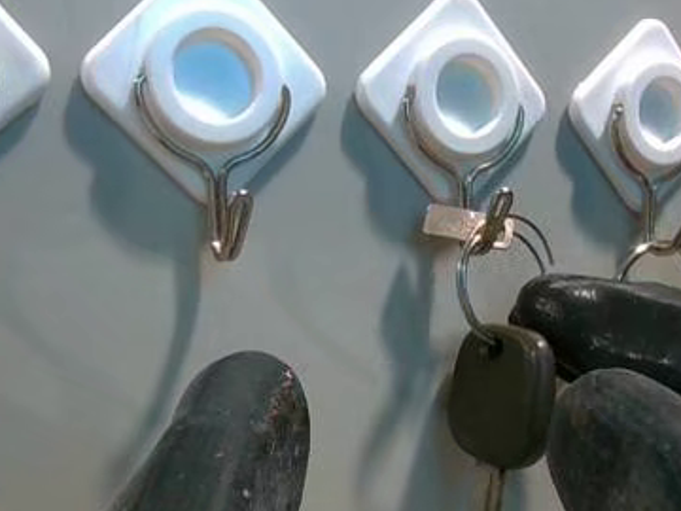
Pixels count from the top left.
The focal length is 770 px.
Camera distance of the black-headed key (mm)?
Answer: Around 169 mm.
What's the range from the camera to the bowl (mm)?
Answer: Not in this picture.
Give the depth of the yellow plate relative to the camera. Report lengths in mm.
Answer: Not in frame.
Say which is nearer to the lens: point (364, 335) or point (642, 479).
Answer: Point (642, 479).
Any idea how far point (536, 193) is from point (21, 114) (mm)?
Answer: Around 119 mm.
